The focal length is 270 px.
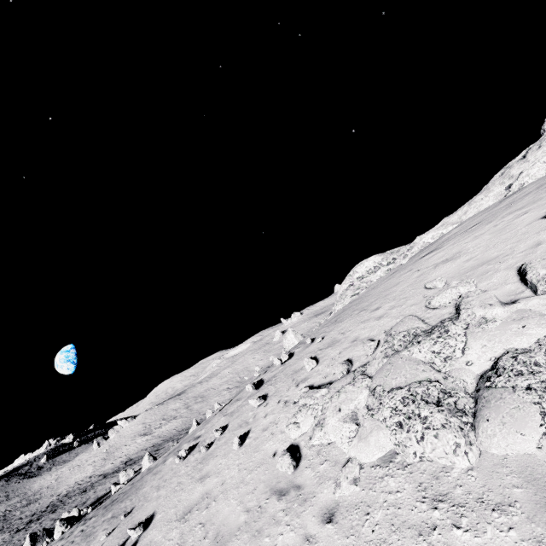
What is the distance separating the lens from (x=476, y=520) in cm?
328

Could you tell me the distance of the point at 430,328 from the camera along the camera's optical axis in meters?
7.10

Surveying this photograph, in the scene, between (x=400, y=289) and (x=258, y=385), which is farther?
(x=258, y=385)

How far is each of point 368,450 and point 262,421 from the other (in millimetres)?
4943

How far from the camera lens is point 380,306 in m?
11.1

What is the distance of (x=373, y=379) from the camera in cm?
634

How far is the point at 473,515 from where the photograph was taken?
334 centimetres

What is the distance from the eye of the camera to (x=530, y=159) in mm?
15117

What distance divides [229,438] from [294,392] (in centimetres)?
282

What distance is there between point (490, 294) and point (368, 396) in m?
3.60

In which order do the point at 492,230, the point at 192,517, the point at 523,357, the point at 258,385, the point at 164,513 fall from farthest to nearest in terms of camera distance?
the point at 258,385
the point at 492,230
the point at 164,513
the point at 192,517
the point at 523,357

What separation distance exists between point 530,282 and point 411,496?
524 cm

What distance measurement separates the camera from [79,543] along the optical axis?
10328 mm

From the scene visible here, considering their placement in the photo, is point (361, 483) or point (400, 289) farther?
point (400, 289)

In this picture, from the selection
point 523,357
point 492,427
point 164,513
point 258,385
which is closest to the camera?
point 492,427

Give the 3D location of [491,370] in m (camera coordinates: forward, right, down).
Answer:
(4.75, 3.80, 1.70)

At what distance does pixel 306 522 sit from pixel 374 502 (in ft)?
4.17

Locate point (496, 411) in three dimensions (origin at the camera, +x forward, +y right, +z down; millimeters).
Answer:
(3988, 3272, 2025)

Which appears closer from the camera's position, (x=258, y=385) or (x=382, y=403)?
(x=382, y=403)

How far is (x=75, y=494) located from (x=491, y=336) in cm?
6165

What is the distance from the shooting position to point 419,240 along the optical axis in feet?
60.8

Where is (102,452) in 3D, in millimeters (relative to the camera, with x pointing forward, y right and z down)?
(64188, -40017, 42223)

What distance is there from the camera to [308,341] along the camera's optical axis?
42.6ft
